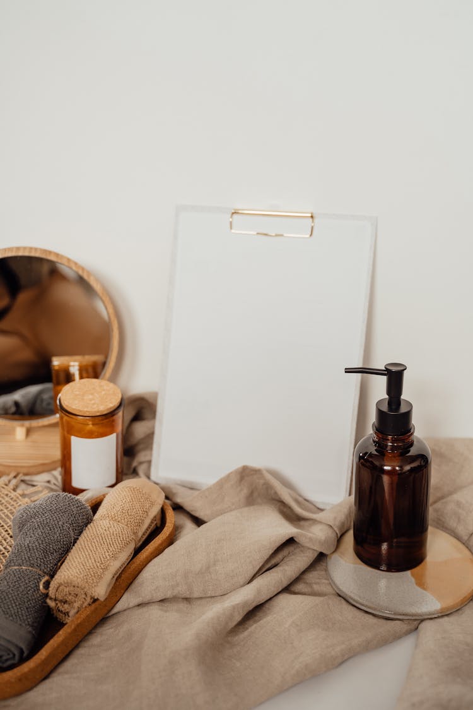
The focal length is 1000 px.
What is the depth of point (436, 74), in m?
1.034
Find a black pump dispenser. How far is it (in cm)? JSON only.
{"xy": [393, 402], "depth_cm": 94.7}
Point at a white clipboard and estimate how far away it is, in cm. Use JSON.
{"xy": [263, 347], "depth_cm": 111.1}
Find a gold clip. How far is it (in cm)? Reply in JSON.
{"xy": [272, 215], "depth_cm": 109.9}
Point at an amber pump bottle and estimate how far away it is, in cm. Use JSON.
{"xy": [391, 482], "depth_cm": 95.9}
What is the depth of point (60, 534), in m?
0.935
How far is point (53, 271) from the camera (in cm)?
114.6
